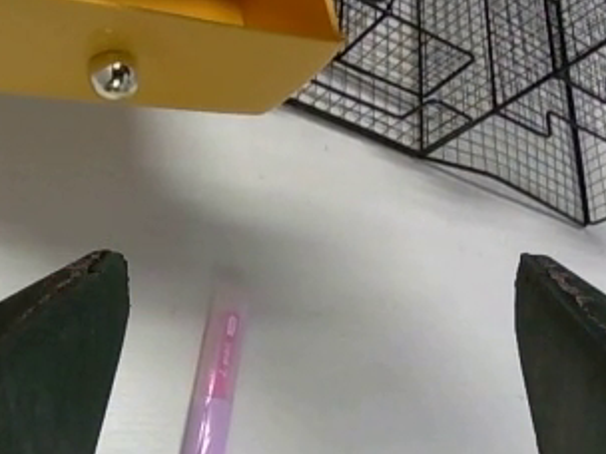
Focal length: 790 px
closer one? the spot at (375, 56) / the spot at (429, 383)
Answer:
The spot at (429, 383).
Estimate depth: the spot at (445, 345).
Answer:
23.5 inches.
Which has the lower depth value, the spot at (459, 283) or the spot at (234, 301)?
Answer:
The spot at (234, 301).
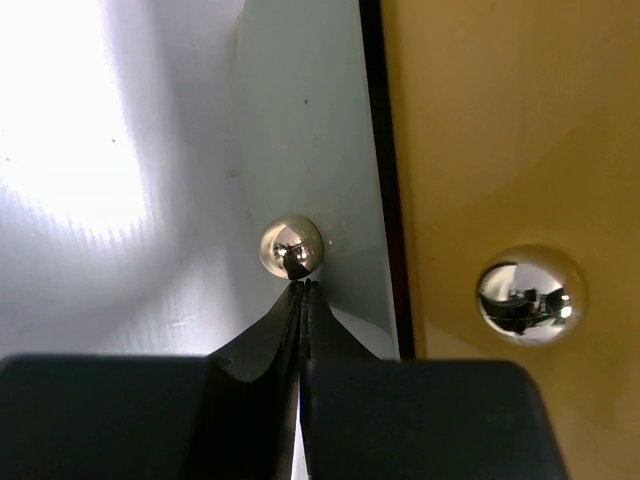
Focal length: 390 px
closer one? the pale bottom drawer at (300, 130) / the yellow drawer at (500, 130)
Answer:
The yellow drawer.
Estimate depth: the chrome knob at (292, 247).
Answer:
5.6 inches.
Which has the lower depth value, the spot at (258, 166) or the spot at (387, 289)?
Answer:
The spot at (387, 289).
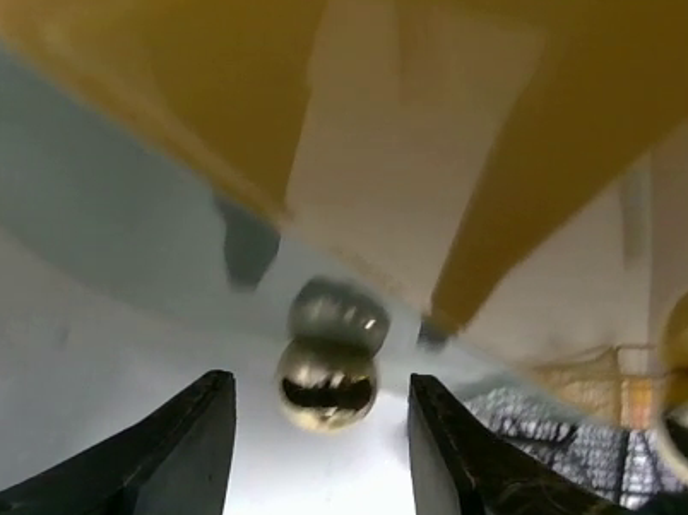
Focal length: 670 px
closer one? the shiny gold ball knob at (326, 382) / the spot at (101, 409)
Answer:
The shiny gold ball knob at (326, 382).
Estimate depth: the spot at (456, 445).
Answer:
3.8 inches.
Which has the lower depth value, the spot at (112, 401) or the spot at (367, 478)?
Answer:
The spot at (112, 401).
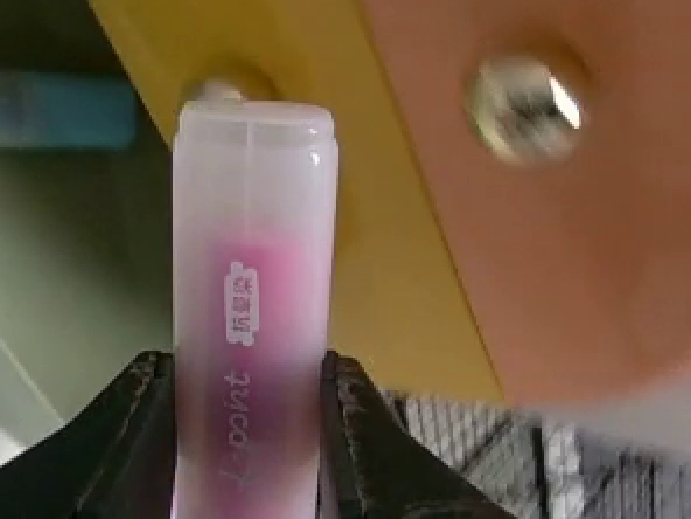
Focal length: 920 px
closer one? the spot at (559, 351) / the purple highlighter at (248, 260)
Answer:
The purple highlighter at (248, 260).
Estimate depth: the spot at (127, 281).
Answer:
12.2 inches.
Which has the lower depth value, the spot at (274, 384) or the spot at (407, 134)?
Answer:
The spot at (274, 384).
